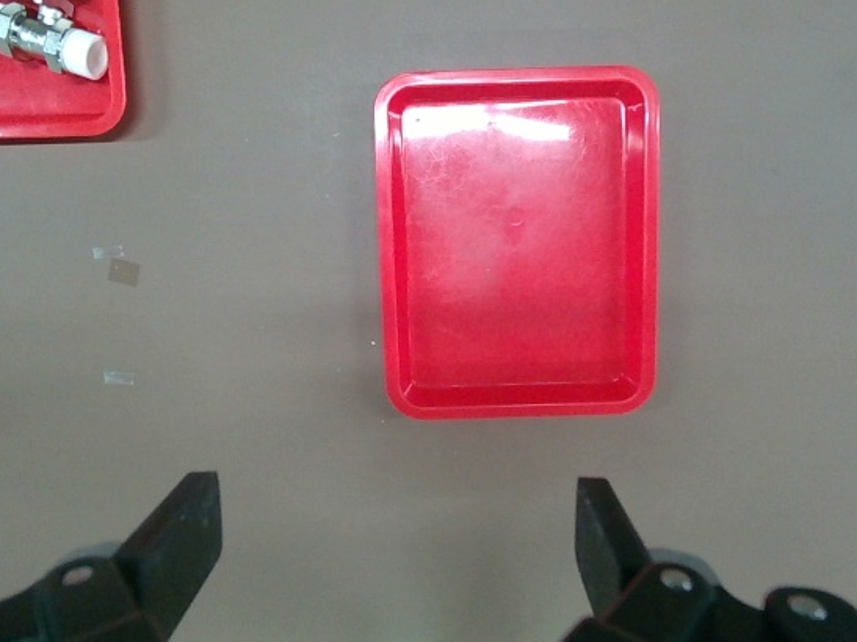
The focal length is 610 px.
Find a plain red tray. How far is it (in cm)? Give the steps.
Position in the image: (519, 251)
Opposite edges: (514, 69), (527, 415)
Span in the image = √((527 - 514)² + (415 - 69)²) = 346 px
Real span ≈ 32.9 cm
Depth = focal length × real span / span in the image = 610 × 32.9 / 346 = 58.0 cm
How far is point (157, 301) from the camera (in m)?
0.61
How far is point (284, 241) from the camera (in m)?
0.60
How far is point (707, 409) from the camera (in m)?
0.62
